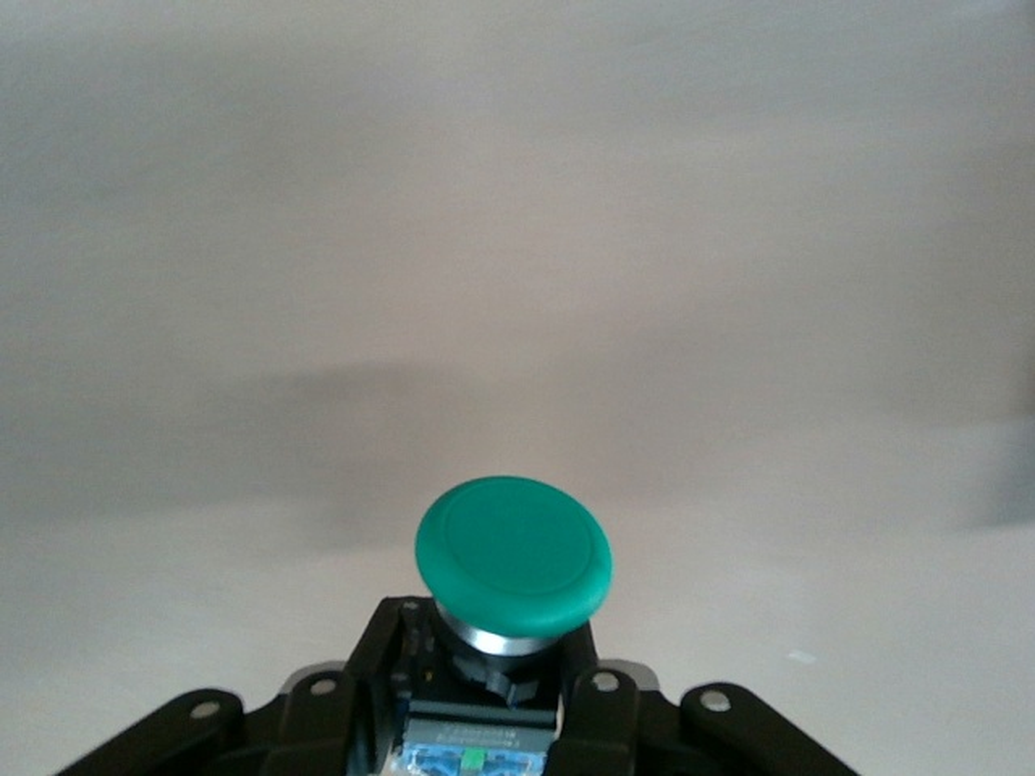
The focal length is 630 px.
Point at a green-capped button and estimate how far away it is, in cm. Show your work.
Pixel: (511, 553)
Edge pixels: (415, 551), (611, 561)
Apparent size = √((611 - 415)² + (561 - 551)²) = 196 px
Physical size ≈ 4.0 cm
Depth = focal length × physical size / apparent size = 630 × 4.0 / 196 = 12.9 cm
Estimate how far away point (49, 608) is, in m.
0.244
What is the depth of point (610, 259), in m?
0.201
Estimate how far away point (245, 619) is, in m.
0.264
